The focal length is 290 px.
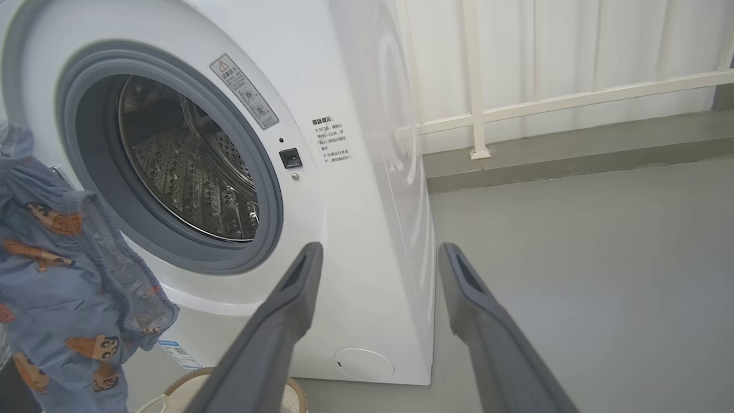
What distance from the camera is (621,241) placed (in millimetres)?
665

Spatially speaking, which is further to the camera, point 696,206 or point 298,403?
point 696,206

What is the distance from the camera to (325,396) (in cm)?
55.0

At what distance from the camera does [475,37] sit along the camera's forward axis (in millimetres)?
872

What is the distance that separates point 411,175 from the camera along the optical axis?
1.668 ft

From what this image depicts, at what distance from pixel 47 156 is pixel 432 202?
948 millimetres

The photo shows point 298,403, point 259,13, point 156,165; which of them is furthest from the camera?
point 156,165

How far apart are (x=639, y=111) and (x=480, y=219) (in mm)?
731

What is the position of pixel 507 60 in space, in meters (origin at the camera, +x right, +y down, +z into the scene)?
(0.458, -0.477, 0.927)

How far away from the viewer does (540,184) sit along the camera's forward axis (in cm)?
94.7

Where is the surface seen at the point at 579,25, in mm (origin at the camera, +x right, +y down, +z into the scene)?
(645, -551, 837)

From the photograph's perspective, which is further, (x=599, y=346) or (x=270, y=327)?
(x=599, y=346)

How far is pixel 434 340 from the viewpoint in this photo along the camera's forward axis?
588mm

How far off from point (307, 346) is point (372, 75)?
42.9cm

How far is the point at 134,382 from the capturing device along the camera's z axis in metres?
0.679

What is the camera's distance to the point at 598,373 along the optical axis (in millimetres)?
452

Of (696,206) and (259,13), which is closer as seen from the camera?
(259,13)

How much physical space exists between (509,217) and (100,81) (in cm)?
92.5

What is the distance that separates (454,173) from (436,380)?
69.1 cm

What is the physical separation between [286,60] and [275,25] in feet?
0.095

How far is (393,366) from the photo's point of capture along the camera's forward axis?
1.527 feet

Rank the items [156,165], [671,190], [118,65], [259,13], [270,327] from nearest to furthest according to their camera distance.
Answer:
[270,327], [259,13], [118,65], [156,165], [671,190]

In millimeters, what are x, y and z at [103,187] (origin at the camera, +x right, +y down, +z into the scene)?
(-402, -29, 434)
